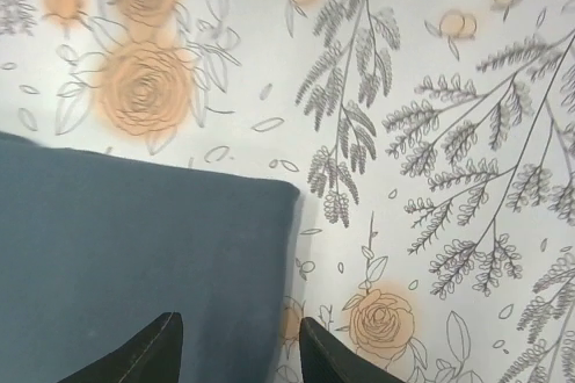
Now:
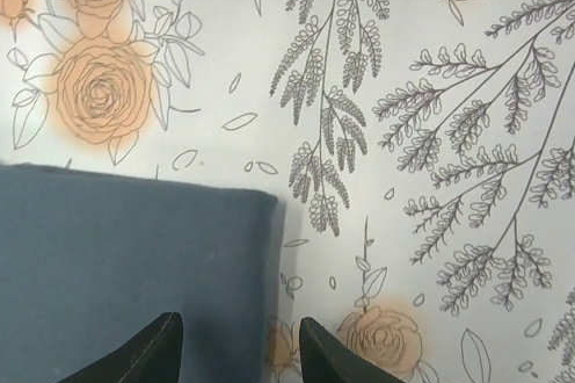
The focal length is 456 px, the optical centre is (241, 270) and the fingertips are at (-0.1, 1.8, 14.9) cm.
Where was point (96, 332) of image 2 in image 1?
[127, 299]
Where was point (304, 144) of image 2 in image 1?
[322, 147]
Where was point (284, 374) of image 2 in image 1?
[294, 346]
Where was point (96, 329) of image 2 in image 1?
[128, 296]
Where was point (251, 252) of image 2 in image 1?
[273, 236]
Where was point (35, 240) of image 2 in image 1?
[75, 215]
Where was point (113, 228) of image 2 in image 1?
[149, 208]
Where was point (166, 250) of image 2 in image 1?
[197, 230]
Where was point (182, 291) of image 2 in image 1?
[211, 267]
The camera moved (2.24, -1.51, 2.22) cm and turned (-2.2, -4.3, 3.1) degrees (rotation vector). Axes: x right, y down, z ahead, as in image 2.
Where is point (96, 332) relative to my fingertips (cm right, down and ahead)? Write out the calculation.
In image 1: (127, 299)
Lens distortion: small
Without the rotation = (127, 299) rotated by (2.2, 4.3, -3.1) degrees = (164, 286)
Shift in x = 164 - 96 = 68 px
Pixels from centre = 164 - 241 = -77 px
Depth = (focal length * move right - pixels from centre * move ahead) / shift = (456 * 2.24 - (-77) * 2.22) / 68 = (1021.44 - (-170.94)) / 68 = 1192.38 / 68 = 17.5 cm
Right of the camera = (x - centre x) * depth / focal length = (96 - 241) * 17.5 / 456 = -5.6 cm
Down from the camera = (y - centre y) * depth / focal length = (332 - 270) * 17.5 / 456 = 2.4 cm
Offset = (right, down, depth) - fingertips = (-5.6, 2.4, 17.5) - (-0.1, 1.8, 14.9) = (-5.5, 0.6, 2.6) cm
Would the fingertips close on that exact spot? no
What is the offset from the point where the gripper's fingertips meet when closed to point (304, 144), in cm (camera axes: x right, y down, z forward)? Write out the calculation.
In image 1: (322, 147)
Lens distortion: small
Without the rotation = (322, 147) rotated by (2.2, 4.3, -3.1) degrees = (351, 121)
Shift in x = 351 - 304 = 47 px
Pixels from centre = 351 - 241 = 110 px
Depth = (focal length * move right - pixels from centre * move ahead) / shift = (456 * 2.24 - 110 * 2.22) / 47 = (1021.44 - 244.2) / 47 = 777.24 / 47 = 16.5 cm
Right of the camera = (x - centre x) * depth / focal length = (304 - 241) * 16.5 / 456 = 2.3 cm
Down from the camera = (y - centre y) * depth / focal length = (144 - 270) * 16.5 / 456 = -4.6 cm
Offset = (right, down, depth) - fingertips = (2.3, -4.6, 16.5) - (-0.1, 1.8, 14.9) = (2.4, -6.4, 1.6) cm
Would the fingertips close on that exact spot? no
